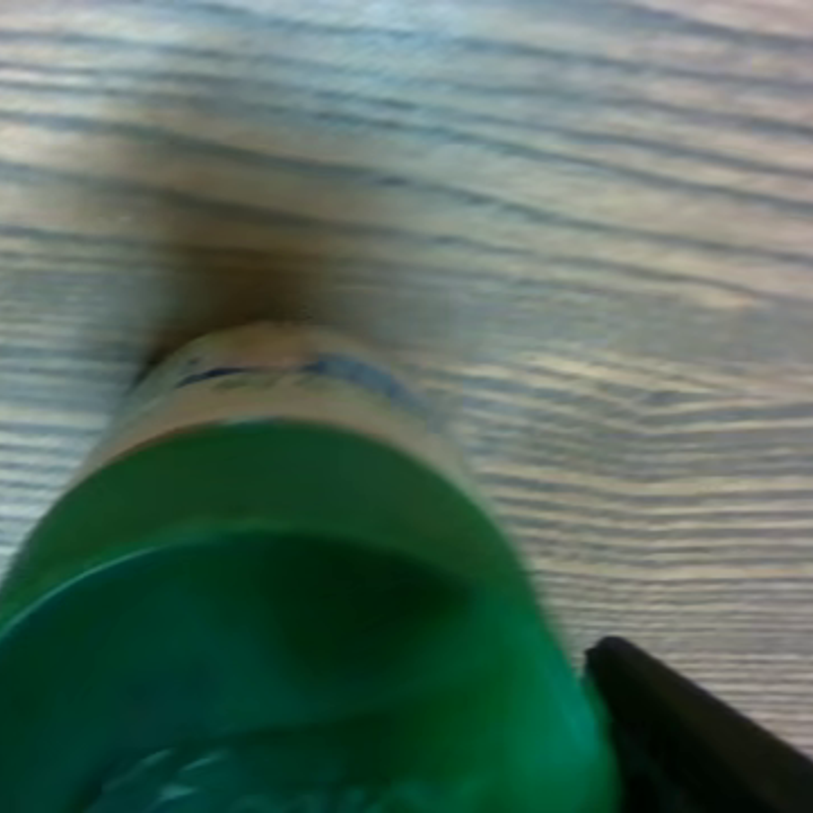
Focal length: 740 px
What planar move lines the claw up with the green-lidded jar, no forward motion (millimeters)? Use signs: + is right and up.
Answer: (-4, 26)
